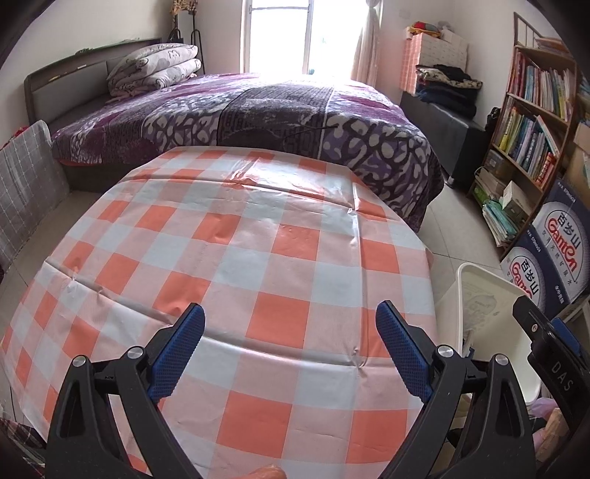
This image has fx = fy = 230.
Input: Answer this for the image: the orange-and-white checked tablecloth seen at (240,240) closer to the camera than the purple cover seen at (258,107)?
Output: Yes
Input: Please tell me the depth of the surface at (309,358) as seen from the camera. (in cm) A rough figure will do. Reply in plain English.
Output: The depth is 19 centimetres.
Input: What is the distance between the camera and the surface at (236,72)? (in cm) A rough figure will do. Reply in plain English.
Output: Roughly 197 centimetres from the viewpoint.
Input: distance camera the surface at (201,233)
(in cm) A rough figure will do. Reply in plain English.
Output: Somewhere near 29 centimetres.
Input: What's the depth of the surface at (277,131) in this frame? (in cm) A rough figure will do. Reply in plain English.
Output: Estimated at 48 centimetres.
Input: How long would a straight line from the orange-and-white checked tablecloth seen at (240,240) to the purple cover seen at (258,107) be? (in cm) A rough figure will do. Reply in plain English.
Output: About 38 centimetres, straight-line.
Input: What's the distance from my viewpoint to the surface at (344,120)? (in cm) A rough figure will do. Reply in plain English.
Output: Looks like 46 centimetres.
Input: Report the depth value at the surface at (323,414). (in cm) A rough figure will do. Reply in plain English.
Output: 16 centimetres or so.
